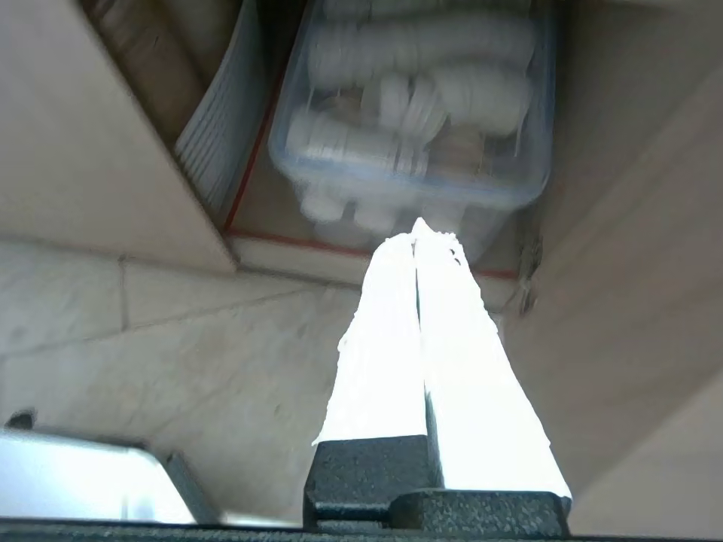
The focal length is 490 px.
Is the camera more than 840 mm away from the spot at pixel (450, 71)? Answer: no
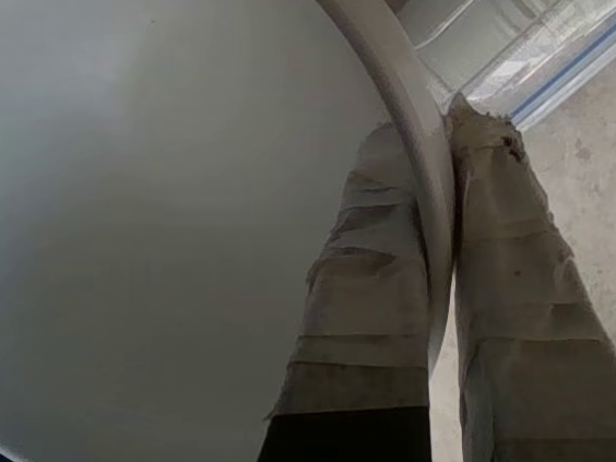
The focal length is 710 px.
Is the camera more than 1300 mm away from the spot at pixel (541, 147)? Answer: no
